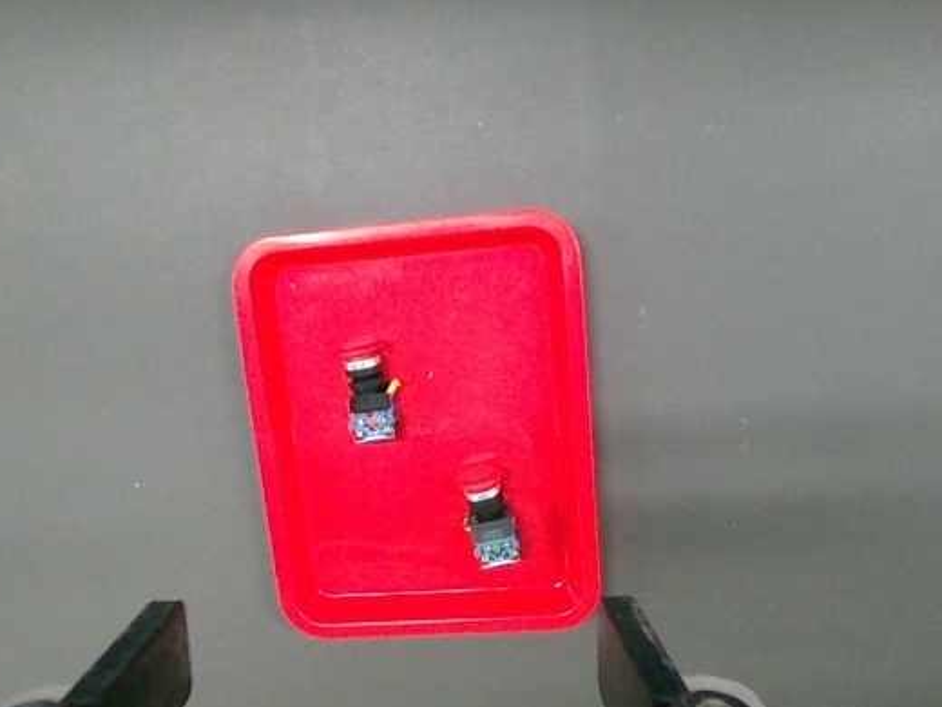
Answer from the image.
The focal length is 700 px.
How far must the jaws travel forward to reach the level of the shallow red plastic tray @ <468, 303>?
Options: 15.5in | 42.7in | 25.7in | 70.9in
15.5in
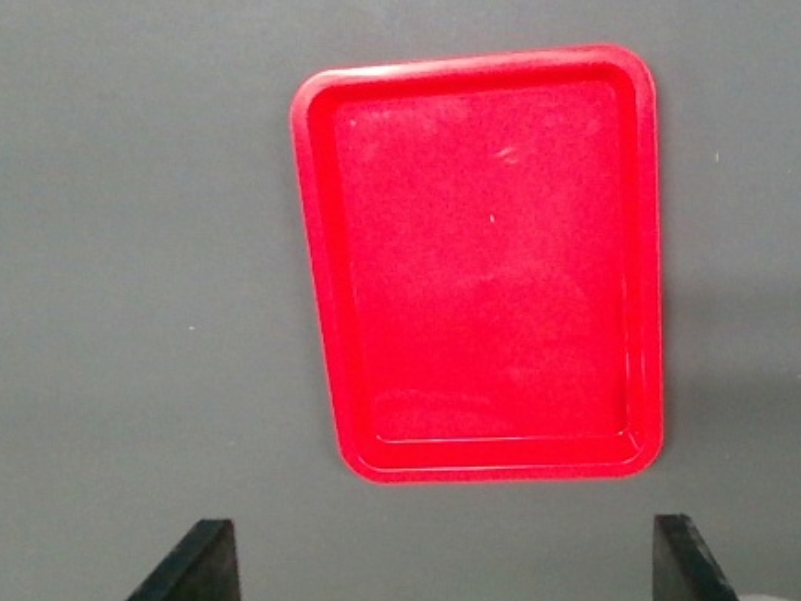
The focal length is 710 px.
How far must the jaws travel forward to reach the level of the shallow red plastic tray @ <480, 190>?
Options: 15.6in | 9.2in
15.6in
